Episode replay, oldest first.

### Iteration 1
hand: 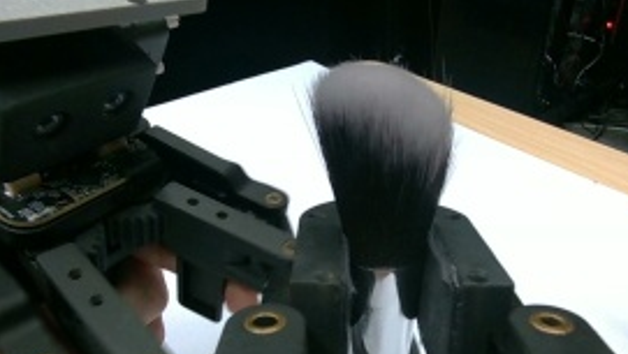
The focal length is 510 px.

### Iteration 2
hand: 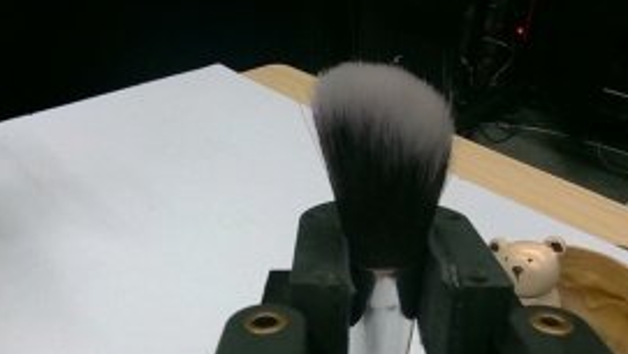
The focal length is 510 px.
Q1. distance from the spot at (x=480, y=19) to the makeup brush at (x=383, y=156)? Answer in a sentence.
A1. The spot at (x=480, y=19) and the makeup brush at (x=383, y=156) are 76.1 inches apart.

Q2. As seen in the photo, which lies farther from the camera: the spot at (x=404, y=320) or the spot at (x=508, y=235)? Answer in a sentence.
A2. Measured from the camera, the farther of the spot at (x=404, y=320) and the spot at (x=508, y=235) is the spot at (x=508, y=235).

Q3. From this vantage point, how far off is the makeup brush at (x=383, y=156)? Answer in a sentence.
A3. The estimated depth of the makeup brush at (x=383, y=156) from the camera is 2.9 inches.

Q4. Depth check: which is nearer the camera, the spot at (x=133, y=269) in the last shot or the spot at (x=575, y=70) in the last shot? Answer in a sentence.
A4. For the spot at (x=133, y=269) in the last shot versus the spot at (x=575, y=70) in the last shot, closer to the camera is the spot at (x=133, y=269) in the last shot.

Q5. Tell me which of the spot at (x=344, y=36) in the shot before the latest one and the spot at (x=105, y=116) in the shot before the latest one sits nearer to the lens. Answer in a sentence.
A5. In the depth comparison of the spot at (x=344, y=36) in the shot before the latest one and the spot at (x=105, y=116) in the shot before the latest one, the closer one is the spot at (x=105, y=116) in the shot before the latest one.

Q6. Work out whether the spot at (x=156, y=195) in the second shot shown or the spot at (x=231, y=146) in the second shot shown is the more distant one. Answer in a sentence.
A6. Of the spot at (x=156, y=195) in the second shot shown and the spot at (x=231, y=146) in the second shot shown, the camera is farther from the spot at (x=231, y=146) in the second shot shown.

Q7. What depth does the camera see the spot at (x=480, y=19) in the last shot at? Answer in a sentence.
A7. The image puts the spot at (x=480, y=19) in the last shot at a depth of 71.9 inches.

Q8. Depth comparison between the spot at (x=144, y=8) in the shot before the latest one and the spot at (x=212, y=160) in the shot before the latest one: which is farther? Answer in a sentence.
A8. When the spot at (x=144, y=8) in the shot before the latest one and the spot at (x=212, y=160) in the shot before the latest one are compared by camera distance, the farther is the spot at (x=212, y=160) in the shot before the latest one.

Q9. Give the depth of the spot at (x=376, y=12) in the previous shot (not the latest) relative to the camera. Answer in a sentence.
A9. The estimated depth of the spot at (x=376, y=12) in the previous shot (not the latest) from the camera is 61.8 inches.

